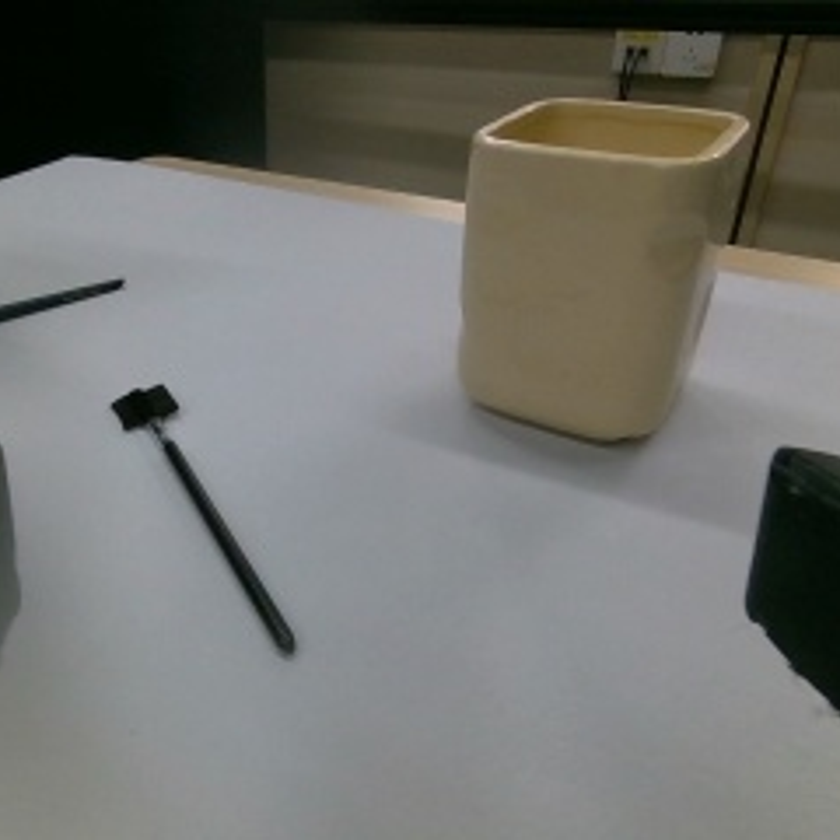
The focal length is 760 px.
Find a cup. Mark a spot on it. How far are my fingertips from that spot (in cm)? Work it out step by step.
Where the fingertips would meet: at (370, 462), depth ~ 11.2 cm
Cup: at (596, 197), depth ~ 24.3 cm
Forward = object depth - fingertip depth = 24.3 - 11.2 = 13.1 cm
Right of the fingertips ~ 8.3 cm
Down from the fingertips ~ -7.7 cm
Total distance = sqrt(forward**2 + right**2 + down**2) = sqrt(13.1**2 + 8.3**2 + (-7.7)**2) = 17.3 cm
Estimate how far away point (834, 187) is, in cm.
128.3
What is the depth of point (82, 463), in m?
0.302
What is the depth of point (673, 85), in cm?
133.7
